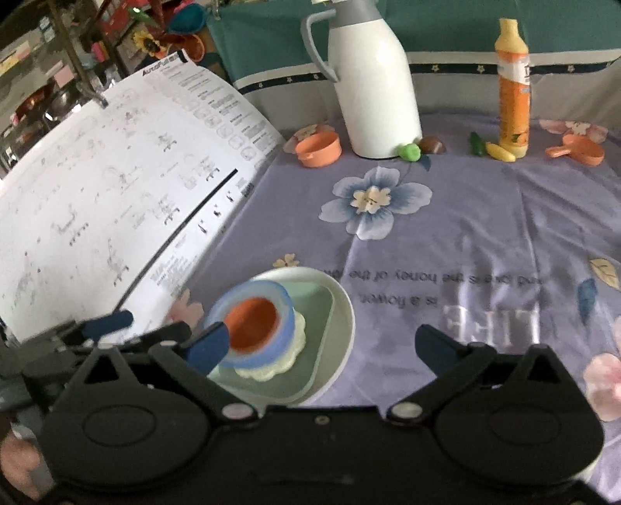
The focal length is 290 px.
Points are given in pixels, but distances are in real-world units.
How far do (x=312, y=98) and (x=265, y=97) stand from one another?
0.147 meters

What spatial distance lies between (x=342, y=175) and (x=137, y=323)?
44.9 cm

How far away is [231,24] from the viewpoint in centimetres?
55.9

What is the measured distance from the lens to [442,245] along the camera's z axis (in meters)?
0.331

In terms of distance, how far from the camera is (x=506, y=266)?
0.278m

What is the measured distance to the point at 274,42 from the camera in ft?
1.837

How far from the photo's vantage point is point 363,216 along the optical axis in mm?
413

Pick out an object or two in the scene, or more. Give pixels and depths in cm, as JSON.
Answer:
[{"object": "cream scalloped dish", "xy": [287, 361], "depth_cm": 27.4}, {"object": "pale green square plate", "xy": [314, 311], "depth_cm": 31.2}]

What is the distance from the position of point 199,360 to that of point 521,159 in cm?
52.0

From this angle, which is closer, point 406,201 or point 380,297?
point 380,297

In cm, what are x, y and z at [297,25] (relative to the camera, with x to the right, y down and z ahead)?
(-5.3, -52.0, 49.5)

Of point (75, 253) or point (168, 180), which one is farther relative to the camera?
point (168, 180)

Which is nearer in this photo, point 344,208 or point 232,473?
point 232,473

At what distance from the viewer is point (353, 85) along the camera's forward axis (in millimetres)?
423

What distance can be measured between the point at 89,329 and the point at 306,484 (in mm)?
271

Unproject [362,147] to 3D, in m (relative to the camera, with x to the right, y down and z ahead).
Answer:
(0.078, -0.205, 0.518)

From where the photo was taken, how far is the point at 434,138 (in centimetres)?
46.4

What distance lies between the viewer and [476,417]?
4.8 cm
